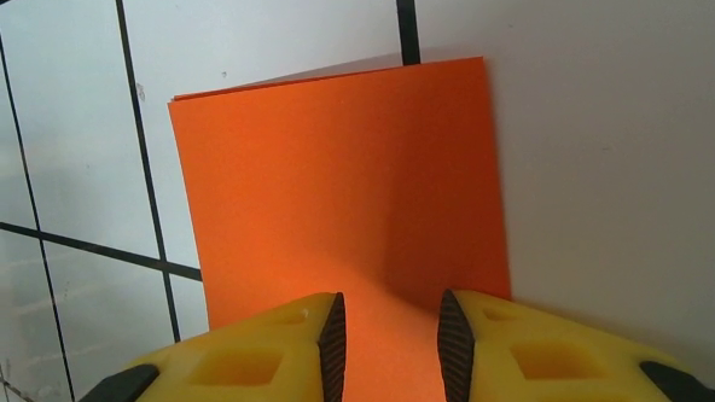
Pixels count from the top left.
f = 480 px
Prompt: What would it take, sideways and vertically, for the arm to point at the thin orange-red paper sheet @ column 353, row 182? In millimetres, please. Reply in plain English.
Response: Aiming the tool tip at the thin orange-red paper sheet without moving forward requires 9 mm to the left and 19 mm up.

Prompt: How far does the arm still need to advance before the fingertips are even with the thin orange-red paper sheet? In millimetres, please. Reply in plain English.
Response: Along where the gripper points, the separation between its tips and the thin orange-red paper sheet is 19 mm.

